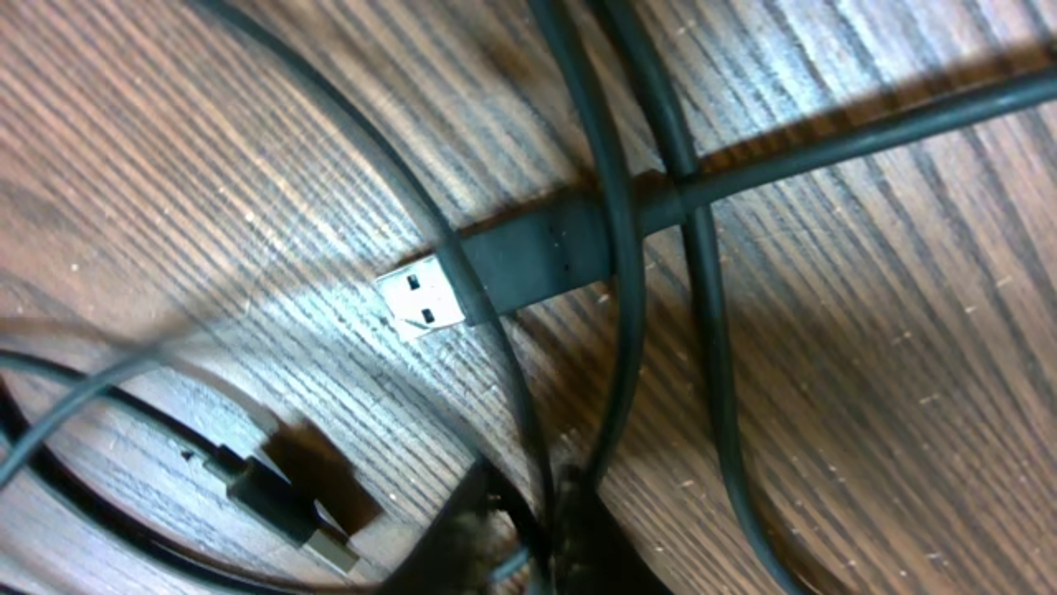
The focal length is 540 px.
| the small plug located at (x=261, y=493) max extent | 3.8cm. |
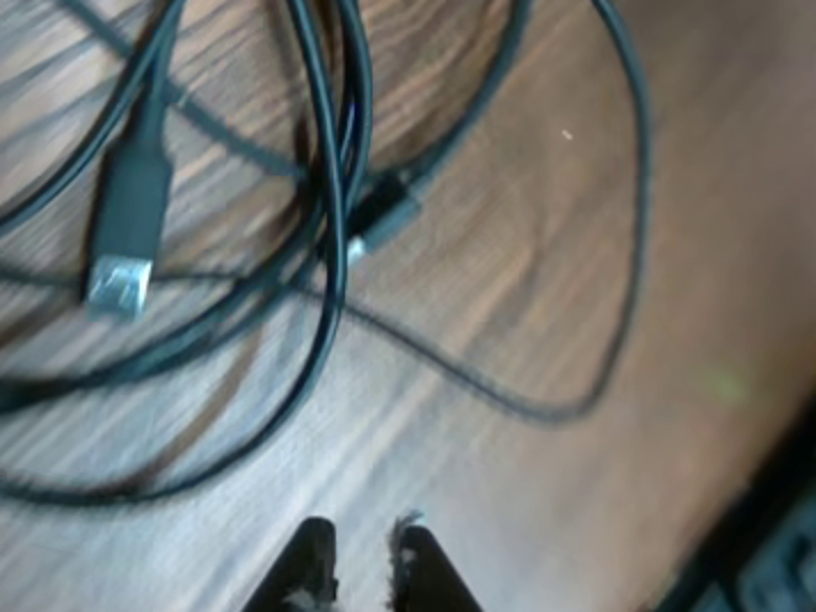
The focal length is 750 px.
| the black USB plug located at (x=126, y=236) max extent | 4.3cm. |
